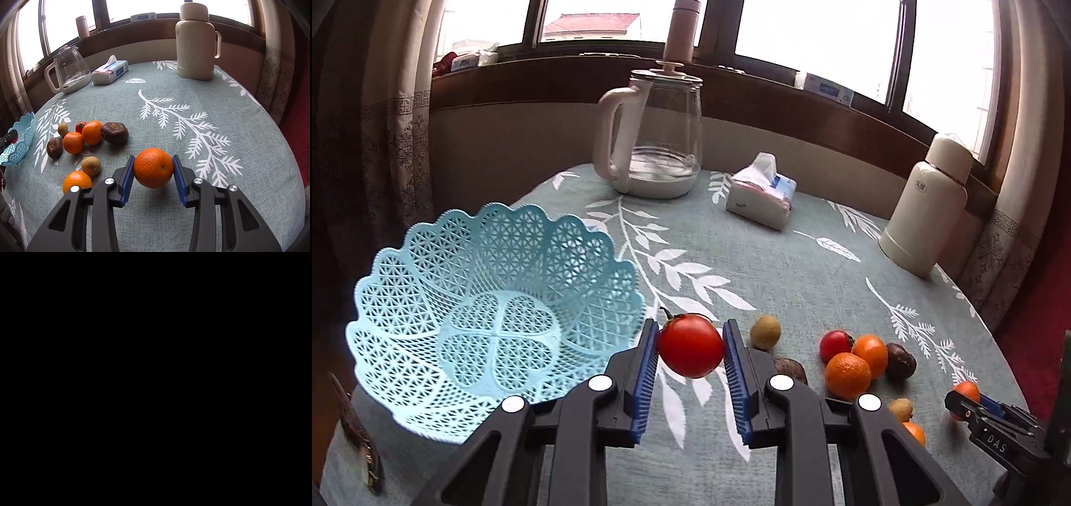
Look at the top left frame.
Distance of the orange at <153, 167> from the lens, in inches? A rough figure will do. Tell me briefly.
The orange at <153, 167> appears at a camera distance of 4in.
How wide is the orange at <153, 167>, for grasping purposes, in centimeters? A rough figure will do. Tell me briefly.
The true width of the orange at <153, 167> is 4cm.
